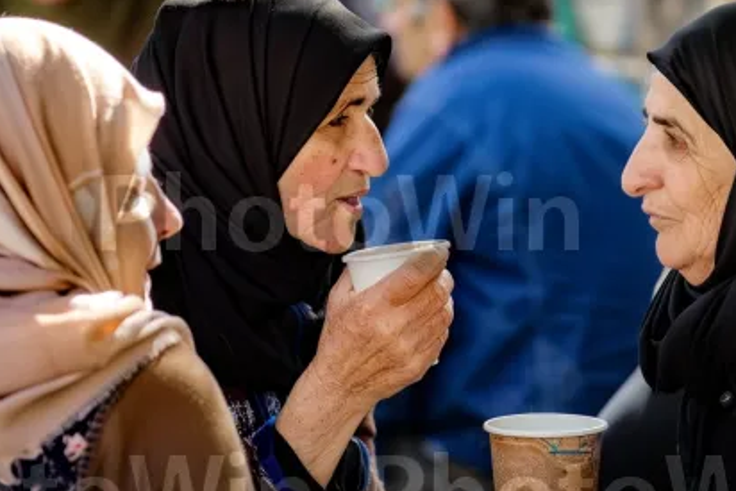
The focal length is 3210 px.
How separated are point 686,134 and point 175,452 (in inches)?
61.0

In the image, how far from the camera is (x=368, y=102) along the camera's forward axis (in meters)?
5.21

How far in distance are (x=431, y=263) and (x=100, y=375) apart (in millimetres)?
1269

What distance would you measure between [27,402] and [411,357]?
1425 millimetres

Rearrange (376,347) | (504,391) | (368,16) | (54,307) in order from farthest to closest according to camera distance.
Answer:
(368,16) → (504,391) → (376,347) → (54,307)

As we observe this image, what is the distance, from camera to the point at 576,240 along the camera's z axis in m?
7.11

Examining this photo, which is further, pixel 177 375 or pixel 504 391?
pixel 504 391

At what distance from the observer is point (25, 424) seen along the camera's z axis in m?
3.48

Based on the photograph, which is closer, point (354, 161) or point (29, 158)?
point (29, 158)

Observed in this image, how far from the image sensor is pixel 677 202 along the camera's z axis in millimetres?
4824

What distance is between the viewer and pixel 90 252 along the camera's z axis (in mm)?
3677

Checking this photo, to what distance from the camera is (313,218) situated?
5.10 m

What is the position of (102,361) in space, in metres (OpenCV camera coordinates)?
(-0.29, 0.13, 3.48)

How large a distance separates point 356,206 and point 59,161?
159 cm

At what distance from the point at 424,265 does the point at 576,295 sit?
2.43 meters

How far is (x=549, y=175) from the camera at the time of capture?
23.6ft

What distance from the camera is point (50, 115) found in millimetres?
3597

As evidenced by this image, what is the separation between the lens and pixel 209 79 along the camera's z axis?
5.10 meters

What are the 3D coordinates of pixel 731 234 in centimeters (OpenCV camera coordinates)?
(53, -2, 470)

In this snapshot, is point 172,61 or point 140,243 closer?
point 140,243

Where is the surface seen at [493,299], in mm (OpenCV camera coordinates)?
(276, 118, 7055)

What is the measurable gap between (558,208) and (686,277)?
2238 millimetres

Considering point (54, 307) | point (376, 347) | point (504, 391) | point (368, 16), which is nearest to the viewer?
point (54, 307)
